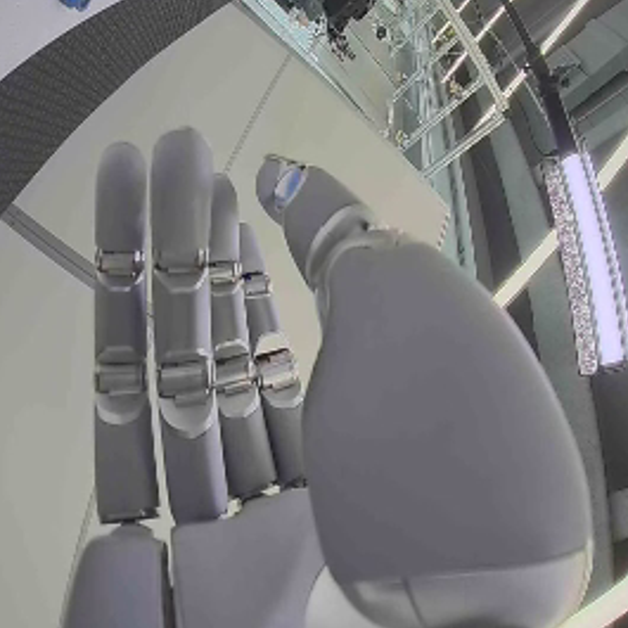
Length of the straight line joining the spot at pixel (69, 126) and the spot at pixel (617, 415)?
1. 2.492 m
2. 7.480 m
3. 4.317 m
1
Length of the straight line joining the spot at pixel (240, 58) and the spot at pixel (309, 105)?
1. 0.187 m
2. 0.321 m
2
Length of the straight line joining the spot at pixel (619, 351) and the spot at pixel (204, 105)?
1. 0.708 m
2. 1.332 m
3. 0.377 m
2
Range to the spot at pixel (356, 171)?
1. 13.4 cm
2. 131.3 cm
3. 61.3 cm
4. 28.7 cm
2
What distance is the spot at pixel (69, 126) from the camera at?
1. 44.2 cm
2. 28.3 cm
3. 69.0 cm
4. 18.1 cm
2
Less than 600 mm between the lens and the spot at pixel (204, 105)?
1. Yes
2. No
2
